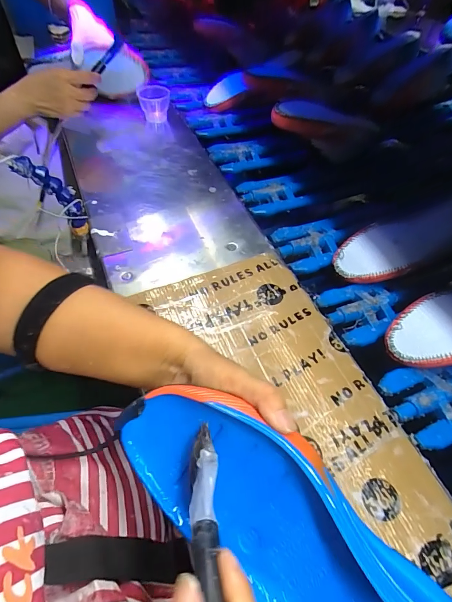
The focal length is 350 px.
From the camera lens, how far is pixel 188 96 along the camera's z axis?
0.85 meters

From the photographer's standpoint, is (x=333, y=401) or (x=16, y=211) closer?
(x=333, y=401)

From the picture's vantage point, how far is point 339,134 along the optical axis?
629 mm

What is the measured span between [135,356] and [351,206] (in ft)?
1.75

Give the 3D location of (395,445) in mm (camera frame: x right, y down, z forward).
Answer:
(168, 143, 342)

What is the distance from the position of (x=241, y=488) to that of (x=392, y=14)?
71.21 inches

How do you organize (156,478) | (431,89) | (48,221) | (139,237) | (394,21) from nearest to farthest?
(156,478), (139,237), (48,221), (431,89), (394,21)

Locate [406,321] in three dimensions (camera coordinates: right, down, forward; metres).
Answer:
(0.233, 0.026, 0.446)

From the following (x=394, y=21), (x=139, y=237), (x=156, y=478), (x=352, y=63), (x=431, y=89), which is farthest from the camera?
(x=394, y=21)

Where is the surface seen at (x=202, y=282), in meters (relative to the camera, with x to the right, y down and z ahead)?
(-0.031, -0.024, 0.454)

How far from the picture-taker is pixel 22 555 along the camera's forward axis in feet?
0.54

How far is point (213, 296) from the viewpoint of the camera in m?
0.44

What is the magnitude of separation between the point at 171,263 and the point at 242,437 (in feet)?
1.01

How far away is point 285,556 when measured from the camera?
211 mm

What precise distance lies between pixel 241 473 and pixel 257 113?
78.4 centimetres

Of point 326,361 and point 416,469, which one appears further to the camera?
point 326,361

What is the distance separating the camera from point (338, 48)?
110.9 cm

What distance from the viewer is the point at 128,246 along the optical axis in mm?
493

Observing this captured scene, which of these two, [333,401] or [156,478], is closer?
[156,478]

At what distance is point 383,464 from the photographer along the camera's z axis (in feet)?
1.09

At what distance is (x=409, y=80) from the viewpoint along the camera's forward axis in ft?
2.83

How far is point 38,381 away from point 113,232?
0.27 meters

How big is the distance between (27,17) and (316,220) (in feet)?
2.72
